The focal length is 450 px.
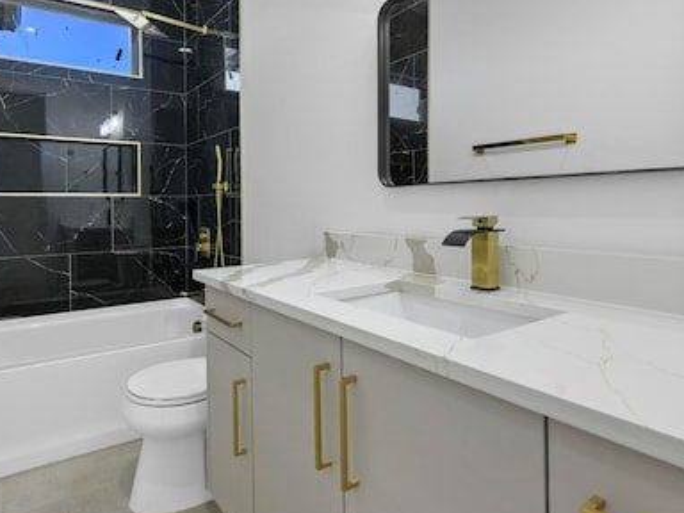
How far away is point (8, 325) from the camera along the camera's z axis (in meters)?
2.35

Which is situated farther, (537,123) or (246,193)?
(246,193)

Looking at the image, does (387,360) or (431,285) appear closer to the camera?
(387,360)

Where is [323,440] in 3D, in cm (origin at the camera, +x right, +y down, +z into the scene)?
(-5, 37, 97)

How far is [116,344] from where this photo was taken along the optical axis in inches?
105

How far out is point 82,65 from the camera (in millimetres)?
2508

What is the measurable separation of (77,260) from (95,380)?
0.95 meters

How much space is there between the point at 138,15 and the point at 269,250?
1.79 m

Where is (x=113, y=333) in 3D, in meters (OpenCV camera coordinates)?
(-1.41, 0.47, 2.66)

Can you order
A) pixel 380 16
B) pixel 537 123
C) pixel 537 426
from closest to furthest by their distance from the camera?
pixel 537 426 → pixel 537 123 → pixel 380 16

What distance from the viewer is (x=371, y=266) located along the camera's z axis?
1.51 meters

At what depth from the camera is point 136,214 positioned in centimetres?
282

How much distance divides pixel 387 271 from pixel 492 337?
665 mm

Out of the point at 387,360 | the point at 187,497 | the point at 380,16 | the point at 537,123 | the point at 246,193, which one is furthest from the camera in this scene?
the point at 246,193

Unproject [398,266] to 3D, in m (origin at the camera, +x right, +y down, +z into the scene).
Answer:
(0.16, 0.02, 1.44)

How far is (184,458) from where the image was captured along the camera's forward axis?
1702mm

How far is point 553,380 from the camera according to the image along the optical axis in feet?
1.99

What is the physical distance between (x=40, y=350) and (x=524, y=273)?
255cm

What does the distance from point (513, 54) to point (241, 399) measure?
3.78ft

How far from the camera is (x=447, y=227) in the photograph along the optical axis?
4.36 ft

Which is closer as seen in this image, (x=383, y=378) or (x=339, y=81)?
(x=383, y=378)

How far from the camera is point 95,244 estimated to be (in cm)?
267

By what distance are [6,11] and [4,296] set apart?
5.44 ft
